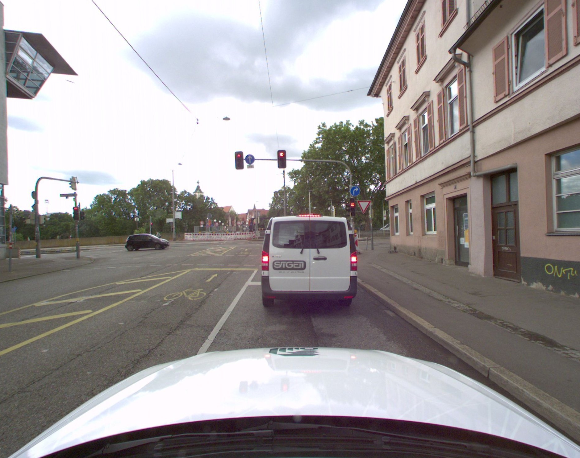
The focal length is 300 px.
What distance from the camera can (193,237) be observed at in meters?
45.8

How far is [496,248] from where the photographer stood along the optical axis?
8896 millimetres

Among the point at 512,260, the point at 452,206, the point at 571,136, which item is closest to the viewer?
the point at 571,136

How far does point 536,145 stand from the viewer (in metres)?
7.10

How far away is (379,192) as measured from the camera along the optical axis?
5243 cm

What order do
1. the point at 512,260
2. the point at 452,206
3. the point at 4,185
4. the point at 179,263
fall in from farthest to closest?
the point at 4,185 → the point at 179,263 → the point at 452,206 → the point at 512,260

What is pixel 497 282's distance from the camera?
26.4 ft

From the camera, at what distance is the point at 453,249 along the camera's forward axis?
11.3 meters

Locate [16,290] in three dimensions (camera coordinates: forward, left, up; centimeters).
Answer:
(863, 793, -178)

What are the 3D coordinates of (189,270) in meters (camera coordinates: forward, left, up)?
(11.54, 3.91, -1.60)

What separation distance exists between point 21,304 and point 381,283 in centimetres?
863

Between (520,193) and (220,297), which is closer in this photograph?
(220,297)

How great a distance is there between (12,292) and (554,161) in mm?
14230

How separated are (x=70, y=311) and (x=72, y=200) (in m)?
14.8

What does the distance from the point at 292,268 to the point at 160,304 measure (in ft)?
10.0

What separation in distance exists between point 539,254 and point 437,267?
4.10 metres

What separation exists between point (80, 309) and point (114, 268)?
304 inches

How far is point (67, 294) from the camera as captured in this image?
297 inches

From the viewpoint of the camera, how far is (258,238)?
133ft

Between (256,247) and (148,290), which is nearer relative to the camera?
(148,290)

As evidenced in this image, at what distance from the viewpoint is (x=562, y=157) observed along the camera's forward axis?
6.60 meters

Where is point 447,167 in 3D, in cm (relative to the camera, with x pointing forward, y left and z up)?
(1102, -576, 223)

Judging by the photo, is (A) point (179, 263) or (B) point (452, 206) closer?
(B) point (452, 206)
